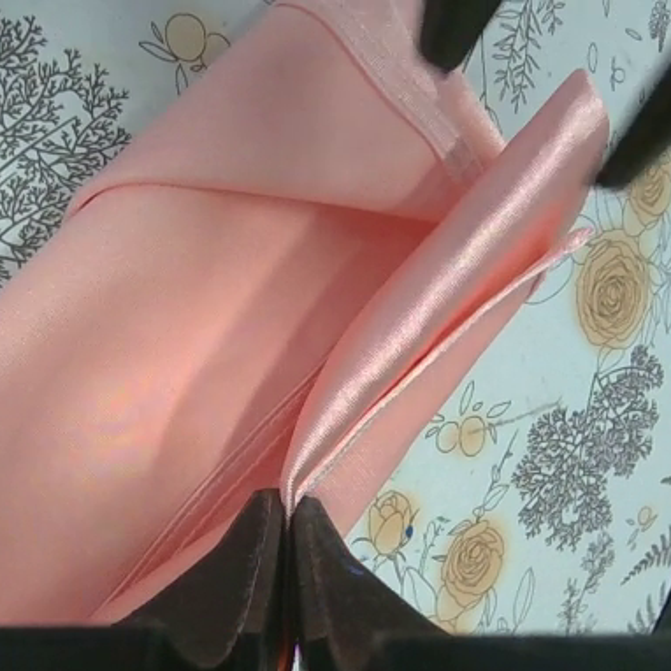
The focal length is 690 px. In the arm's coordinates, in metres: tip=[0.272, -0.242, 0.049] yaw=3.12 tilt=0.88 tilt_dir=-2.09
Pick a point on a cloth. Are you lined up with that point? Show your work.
Cloth: pixel (255, 306)
Going straight down, the gripper lands at: (248, 493)
Error right in the picture: about 0.004 m
Error up in the picture: about 0.045 m
Picture right, in the arm's axes = (cos(yaw), sin(yaw)) = (cos(3.12), sin(3.12)) = (-1.000, 0.022)
Picture up, in the arm's axes = (-sin(yaw), cos(yaw)) = (-0.022, -1.000)
Move = error right * picture right + error up * picture up = 0.004 * (-1.000, 0.022) + 0.045 * (-0.022, -1.000) = (-0.005, -0.045) m
New position = tip + move = (0.272, -0.242) + (-0.005, -0.045) = (0.267, -0.287) m
Distance to move = sqrt((-0.005)^2 + (-0.045)^2) = 0.045 m
Lined up (within 0.02 m)? 0.045 >= 0.02, so no
